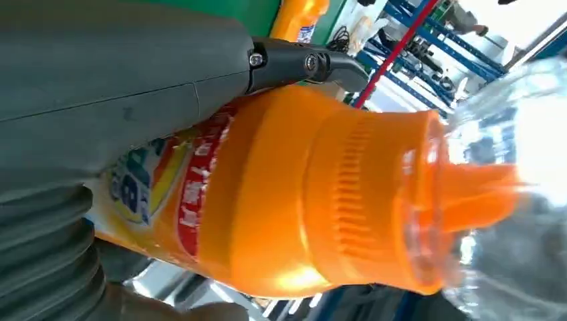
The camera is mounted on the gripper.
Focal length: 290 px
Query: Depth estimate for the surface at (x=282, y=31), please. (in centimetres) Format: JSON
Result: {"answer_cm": 48.7}
